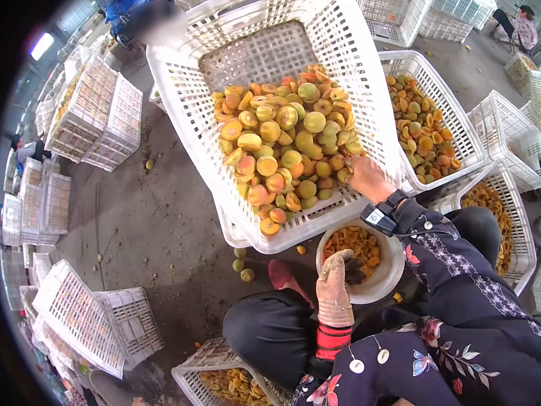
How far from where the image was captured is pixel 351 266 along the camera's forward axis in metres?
0.352

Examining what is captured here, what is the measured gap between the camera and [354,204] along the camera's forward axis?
0.448 m

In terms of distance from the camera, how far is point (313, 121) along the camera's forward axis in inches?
16.81

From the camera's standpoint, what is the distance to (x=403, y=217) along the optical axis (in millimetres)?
298

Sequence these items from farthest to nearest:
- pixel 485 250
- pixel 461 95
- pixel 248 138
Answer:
pixel 461 95 > pixel 248 138 > pixel 485 250

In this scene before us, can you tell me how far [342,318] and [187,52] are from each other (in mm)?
634

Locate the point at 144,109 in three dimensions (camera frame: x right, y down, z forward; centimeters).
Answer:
(-88.1, -61.3, 110.5)

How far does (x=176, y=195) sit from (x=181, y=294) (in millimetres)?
450

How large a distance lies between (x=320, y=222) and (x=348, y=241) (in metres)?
0.310

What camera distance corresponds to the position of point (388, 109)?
1.032 feet

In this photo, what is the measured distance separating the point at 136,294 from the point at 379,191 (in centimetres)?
112.8

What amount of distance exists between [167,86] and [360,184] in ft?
1.373

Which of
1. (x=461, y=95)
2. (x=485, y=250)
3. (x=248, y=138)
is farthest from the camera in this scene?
(x=461, y=95)

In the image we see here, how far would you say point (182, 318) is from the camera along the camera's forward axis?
81.9cm

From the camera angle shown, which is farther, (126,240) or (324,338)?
(126,240)

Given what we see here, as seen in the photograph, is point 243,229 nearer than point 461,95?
Yes

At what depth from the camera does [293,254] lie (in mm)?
769

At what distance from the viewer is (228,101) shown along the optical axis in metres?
0.480

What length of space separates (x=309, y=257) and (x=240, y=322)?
0.477 metres

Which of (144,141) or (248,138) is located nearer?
(248,138)

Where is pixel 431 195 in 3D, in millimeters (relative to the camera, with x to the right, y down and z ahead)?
(662, -39, 674)

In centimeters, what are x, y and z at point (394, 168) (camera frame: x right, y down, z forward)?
(26.0, -7.6, 37.9)

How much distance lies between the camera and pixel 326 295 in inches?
12.00
